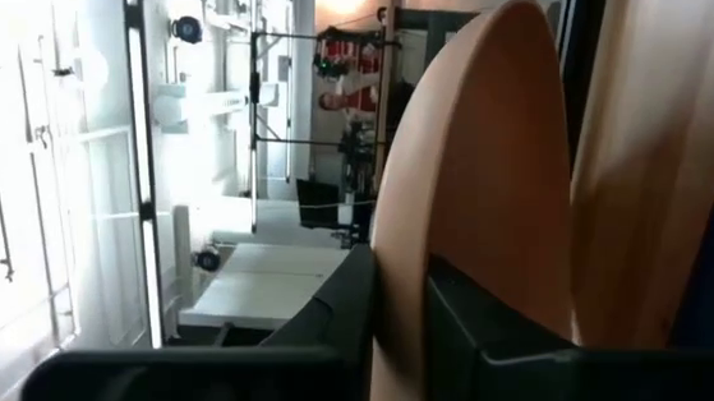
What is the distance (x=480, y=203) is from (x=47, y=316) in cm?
369.7

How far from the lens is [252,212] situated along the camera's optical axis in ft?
15.89

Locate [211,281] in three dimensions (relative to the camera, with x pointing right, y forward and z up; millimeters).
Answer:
(-1590, 4523, -883)

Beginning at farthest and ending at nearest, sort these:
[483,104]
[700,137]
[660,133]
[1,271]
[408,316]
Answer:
[1,271]
[660,133]
[700,137]
[483,104]
[408,316]

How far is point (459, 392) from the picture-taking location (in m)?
0.07

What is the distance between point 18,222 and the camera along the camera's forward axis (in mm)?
2655

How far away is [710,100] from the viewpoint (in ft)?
0.60

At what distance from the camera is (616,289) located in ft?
0.79

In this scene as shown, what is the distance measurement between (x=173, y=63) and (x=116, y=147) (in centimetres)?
88.1

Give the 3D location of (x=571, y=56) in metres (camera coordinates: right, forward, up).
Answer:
(0.153, 0.291, 0.103)

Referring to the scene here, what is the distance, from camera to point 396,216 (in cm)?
9.6

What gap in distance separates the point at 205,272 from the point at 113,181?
4.886 ft

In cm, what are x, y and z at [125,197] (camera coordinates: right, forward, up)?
(-199.8, 355.6, 2.9)

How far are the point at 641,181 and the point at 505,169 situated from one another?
9.7 cm

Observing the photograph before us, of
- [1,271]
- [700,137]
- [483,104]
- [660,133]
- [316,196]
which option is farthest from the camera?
[316,196]

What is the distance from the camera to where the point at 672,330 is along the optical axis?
0.653 feet

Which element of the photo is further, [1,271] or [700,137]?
[1,271]

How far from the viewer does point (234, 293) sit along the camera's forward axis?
447.8cm

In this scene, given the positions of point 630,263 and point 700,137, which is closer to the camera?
point 700,137

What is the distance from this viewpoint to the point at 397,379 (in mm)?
88

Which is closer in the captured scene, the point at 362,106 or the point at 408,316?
the point at 408,316

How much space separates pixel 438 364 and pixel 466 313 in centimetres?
1.4

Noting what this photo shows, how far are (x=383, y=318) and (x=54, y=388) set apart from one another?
0.220 ft
